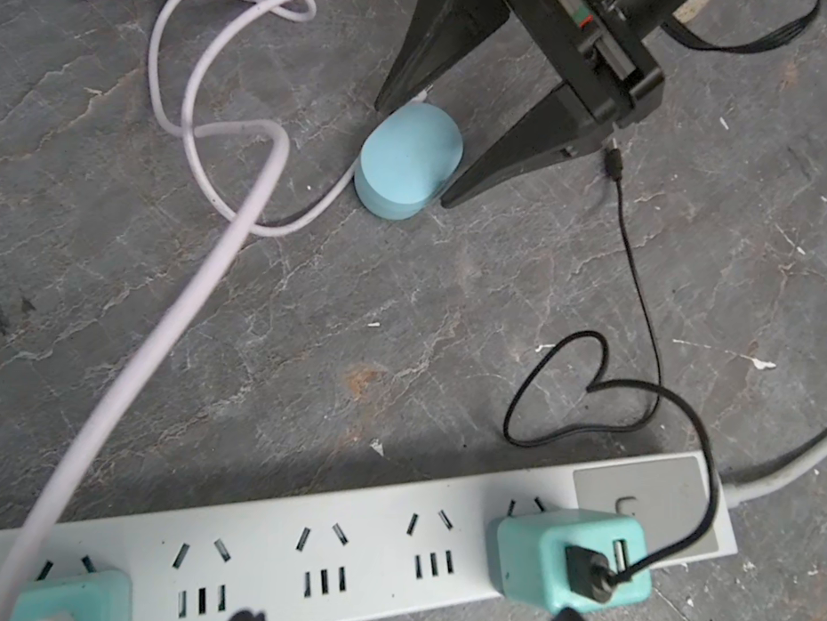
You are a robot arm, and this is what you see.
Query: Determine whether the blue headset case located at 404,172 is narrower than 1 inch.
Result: no
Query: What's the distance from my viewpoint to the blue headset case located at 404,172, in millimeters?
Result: 288 millimeters
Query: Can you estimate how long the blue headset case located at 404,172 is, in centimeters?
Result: 6.2 centimeters
